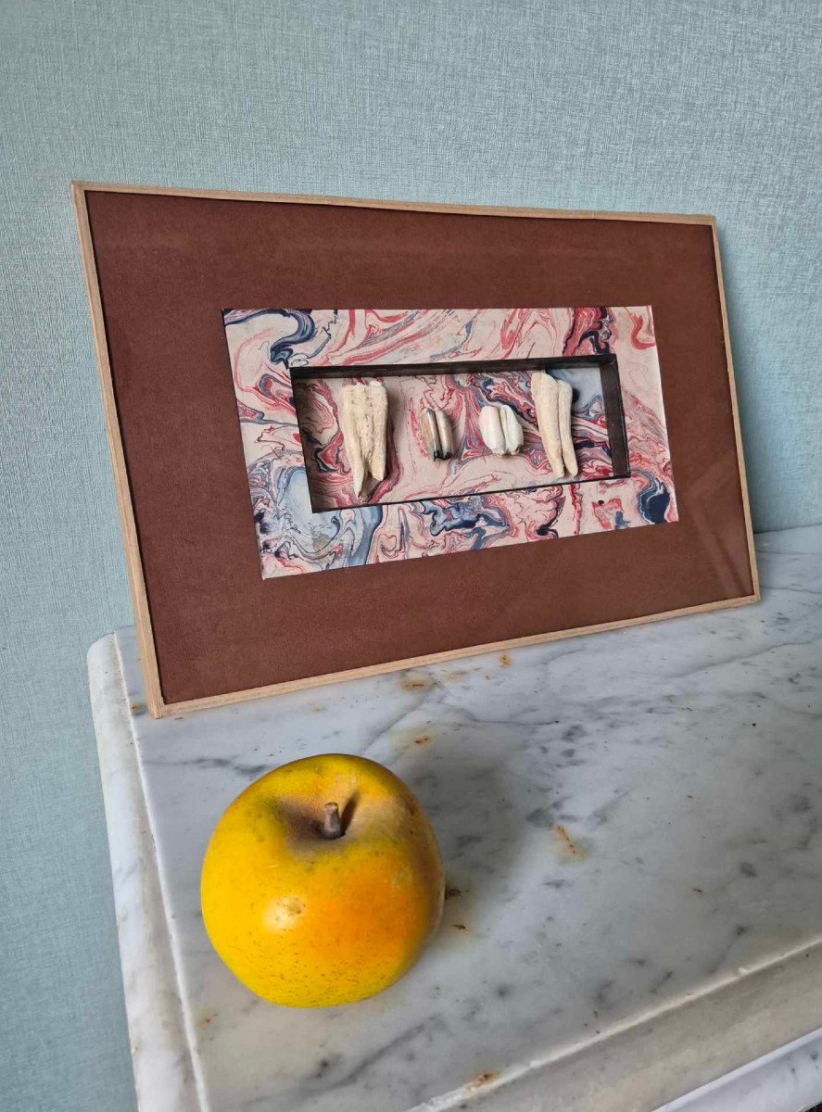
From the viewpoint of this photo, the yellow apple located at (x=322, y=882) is 25.4cm away.
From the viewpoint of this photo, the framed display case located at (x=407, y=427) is 48.0cm away.
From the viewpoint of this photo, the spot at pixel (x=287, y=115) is 47.9cm away.
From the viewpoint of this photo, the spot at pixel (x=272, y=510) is 43.6cm away.
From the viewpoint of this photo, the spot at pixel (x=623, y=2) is 53.0cm away.
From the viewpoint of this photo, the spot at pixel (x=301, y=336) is 44.2cm away.
